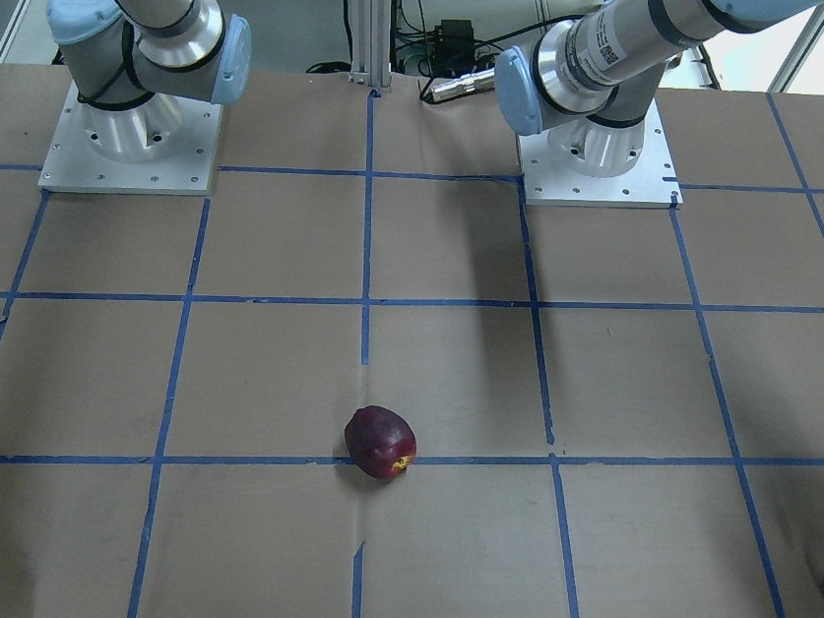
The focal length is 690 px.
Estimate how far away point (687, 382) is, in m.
0.935
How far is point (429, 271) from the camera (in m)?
1.000
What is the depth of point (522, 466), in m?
0.861
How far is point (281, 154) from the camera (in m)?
1.102
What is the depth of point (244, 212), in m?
1.040
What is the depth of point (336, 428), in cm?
86.9
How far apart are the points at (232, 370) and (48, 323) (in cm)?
26.7
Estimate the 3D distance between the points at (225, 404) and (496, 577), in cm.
40.1
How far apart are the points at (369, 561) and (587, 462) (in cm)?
29.7
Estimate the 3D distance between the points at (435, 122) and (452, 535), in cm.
69.4
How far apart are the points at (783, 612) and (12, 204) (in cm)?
84.9
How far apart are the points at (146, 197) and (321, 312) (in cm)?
34.5
